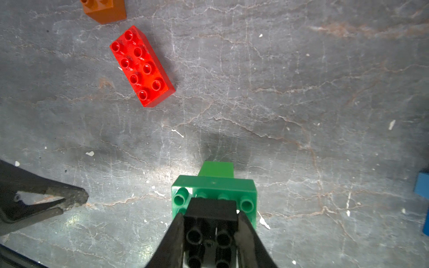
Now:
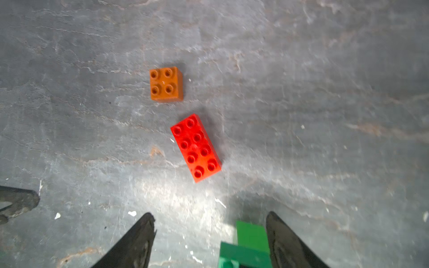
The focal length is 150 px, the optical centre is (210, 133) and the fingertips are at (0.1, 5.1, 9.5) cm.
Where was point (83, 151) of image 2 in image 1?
[29, 91]
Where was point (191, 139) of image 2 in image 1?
[132, 54]
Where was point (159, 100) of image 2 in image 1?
[98, 19]
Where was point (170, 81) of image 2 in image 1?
out of view
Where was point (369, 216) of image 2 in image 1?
[332, 131]
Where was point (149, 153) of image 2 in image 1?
[98, 86]
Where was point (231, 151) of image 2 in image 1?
[184, 73]
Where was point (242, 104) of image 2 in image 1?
[192, 15]
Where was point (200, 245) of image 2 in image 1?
[161, 179]
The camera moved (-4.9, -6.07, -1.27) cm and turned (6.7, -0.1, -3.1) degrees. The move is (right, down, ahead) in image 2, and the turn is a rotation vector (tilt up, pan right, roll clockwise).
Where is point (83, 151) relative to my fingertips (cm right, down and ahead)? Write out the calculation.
Match in image 1: (29, 91)
Lens distortion: small, but non-square pixels can throw off triangulation
Depth by eye: about 20.4 cm
Right of the camera: about -17.2 cm
Down from the camera: about 2.3 cm
From the fingertips = (right, down, depth) - fingertips = (-17.2, 2.3, 20.4) - (0.1, 5.1, 9.5) = (-17.3, -2.8, 10.9) cm
Would closing now pinch that exact spot? no
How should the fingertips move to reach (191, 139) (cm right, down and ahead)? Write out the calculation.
Match in image 1: (132, 54)
Lens distortion: small, but non-square pixels can throw off triangulation
Depth by eye: about 16.3 cm
Right of the camera = (x - centre x) * depth / focal length = (191 - 210) * 16.3 / 150 = -2.1 cm
Down from the camera = (y - centre y) * depth / focal length = (139 - 133) * 16.3 / 150 = 0.7 cm
From the fingertips = (right, down, depth) - fingertips = (-2.1, 0.7, 16.3) - (0.1, 5.1, 9.5) = (-2.2, -4.4, 6.8) cm
Would closing now pinch that exact spot? no
